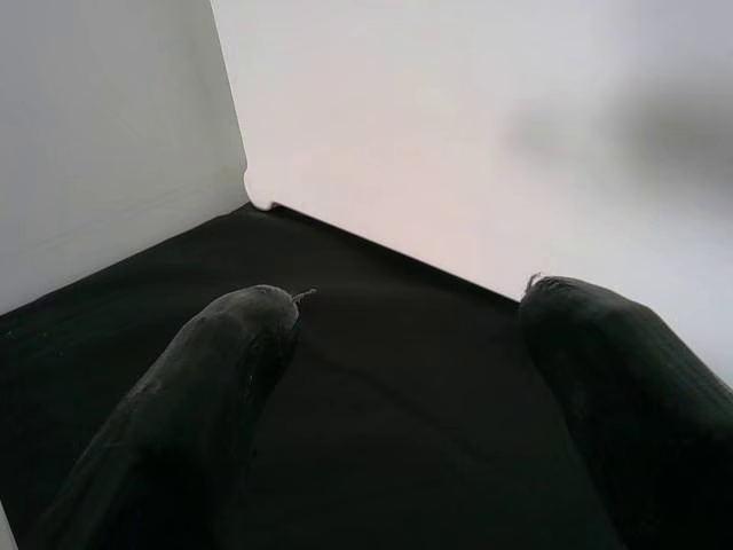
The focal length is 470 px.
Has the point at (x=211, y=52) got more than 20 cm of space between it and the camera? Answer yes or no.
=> yes
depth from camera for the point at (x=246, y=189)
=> Seen from the camera, the point at (x=246, y=189) lies at a depth of 58.5 cm.
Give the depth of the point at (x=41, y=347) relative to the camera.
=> The point at (x=41, y=347) has a depth from the camera of 40.0 cm.
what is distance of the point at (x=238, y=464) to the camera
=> The depth of the point at (x=238, y=464) is 7.0 cm.
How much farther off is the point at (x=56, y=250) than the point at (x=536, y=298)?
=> Measured from the camera, the point at (x=56, y=250) sits behind the point at (x=536, y=298) by 37.6 cm.
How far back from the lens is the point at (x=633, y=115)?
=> From where the picture was taken, the point at (x=633, y=115) is about 24.5 cm away.
